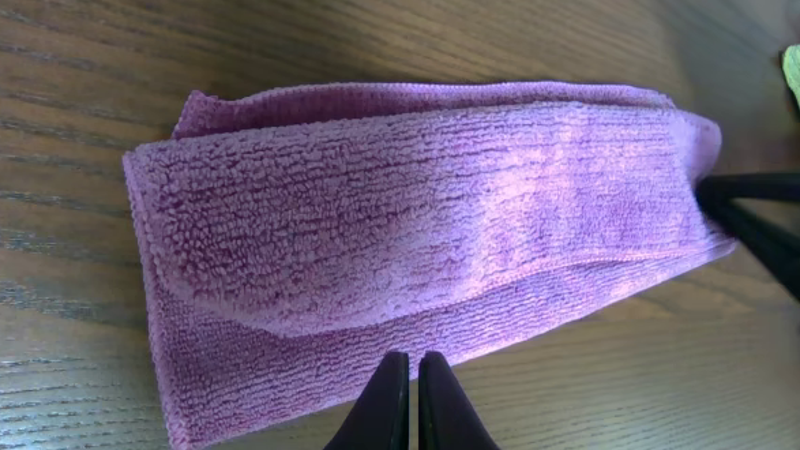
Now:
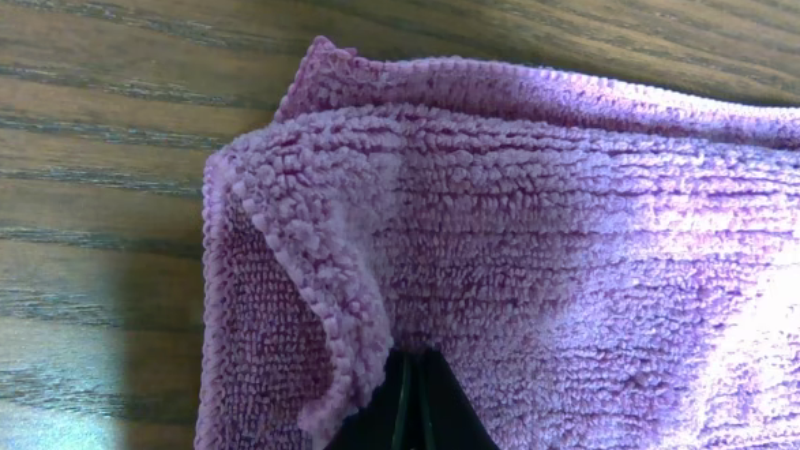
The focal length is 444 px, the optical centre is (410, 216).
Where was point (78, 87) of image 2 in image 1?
[63, 110]
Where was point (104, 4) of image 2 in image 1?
[83, 62]
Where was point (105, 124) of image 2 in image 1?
[79, 133]
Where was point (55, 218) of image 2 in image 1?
[42, 189]
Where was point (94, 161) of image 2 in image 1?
[71, 155]
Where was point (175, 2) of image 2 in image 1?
[129, 63]
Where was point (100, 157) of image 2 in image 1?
[74, 153]
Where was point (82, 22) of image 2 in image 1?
[68, 72]
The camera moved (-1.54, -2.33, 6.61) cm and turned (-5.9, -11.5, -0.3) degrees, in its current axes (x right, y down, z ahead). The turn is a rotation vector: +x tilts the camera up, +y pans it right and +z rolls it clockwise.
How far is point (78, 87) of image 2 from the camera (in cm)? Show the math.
Match in image 1: (63, 110)
Lens distortion: small
With the camera's turn undone = (63, 110) rotated by (5.9, 11.5, 0.3) degrees = (182, 75)
Shift in x = 182 - 78 = 104 px
Pixels from centre = 182 - 410 = -228 px
Depth = (focal length × move right - pixels from centre × move ahead) / shift = (444 × (-1.54) - (-228) × 6.61) / 104 = (-683.76 - (-1507.08)) / 104 = 823.32 / 104 = 7.9 cm
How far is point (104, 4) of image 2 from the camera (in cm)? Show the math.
Match in image 1: (83, 62)
Lens distortion: small
With the camera's turn undone = (83, 62) rotated by (5.9, 11.5, 0.3) degrees = (196, 29)
Shift in x = 196 - 104 = 92 px
Pixels from centre = 196 - 410 = -214 px
Depth = (focal length × move right - pixels from centre × move ahead) / shift = (444 × (-1.54) - (-214) × 6.61) / 92 = (-683.76 - (-1414.54)) / 92 = 730.78 / 92 = 7.9 cm
